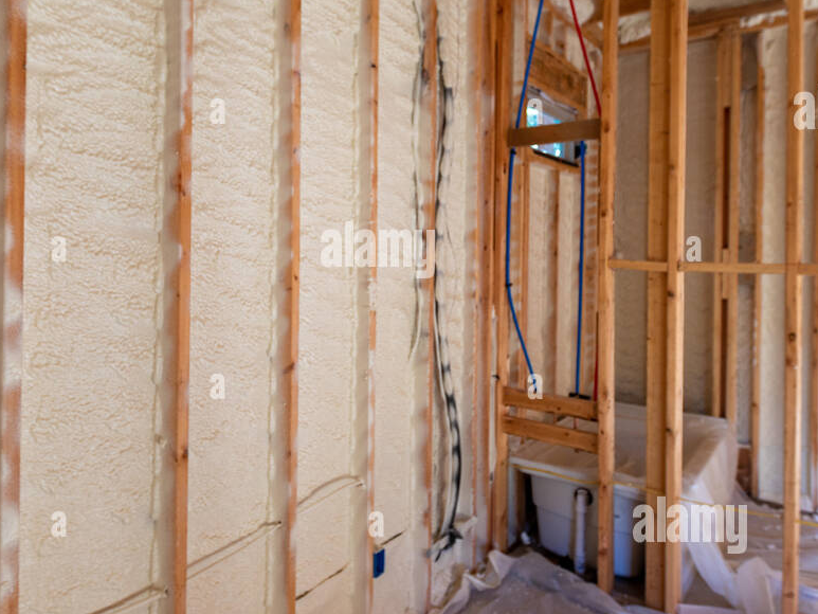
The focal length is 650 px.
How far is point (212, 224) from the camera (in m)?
1.451
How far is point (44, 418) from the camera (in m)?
1.207
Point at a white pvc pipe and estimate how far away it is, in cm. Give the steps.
Location: (580, 527)
Edge pixels: (579, 575), (580, 486)
Apparent size = sqrt((580 - 579)**2 + (575 - 486)**2) = 89 px
Actual size ~ 31.5 cm
Depth = focal length * actual size / apparent size = 650 * 31.5 / 89 = 230.1 cm
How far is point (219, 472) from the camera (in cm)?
146.9
